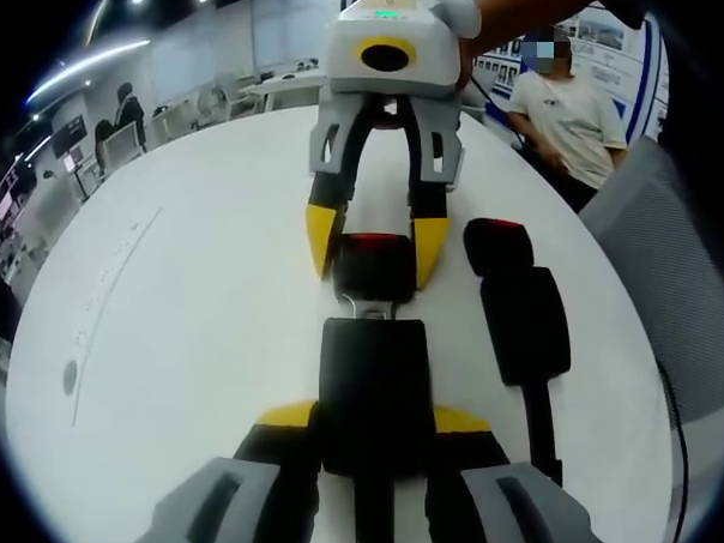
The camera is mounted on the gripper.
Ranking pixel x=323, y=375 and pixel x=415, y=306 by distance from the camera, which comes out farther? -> Looks like pixel x=415, y=306.
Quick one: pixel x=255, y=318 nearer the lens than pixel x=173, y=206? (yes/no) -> Yes
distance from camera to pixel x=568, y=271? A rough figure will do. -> Roughly 0.18 m.
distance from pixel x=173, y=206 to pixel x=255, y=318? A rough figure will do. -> Roughly 0.24 m in a straight line.
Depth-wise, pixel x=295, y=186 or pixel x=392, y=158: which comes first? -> Looks like pixel x=295, y=186.
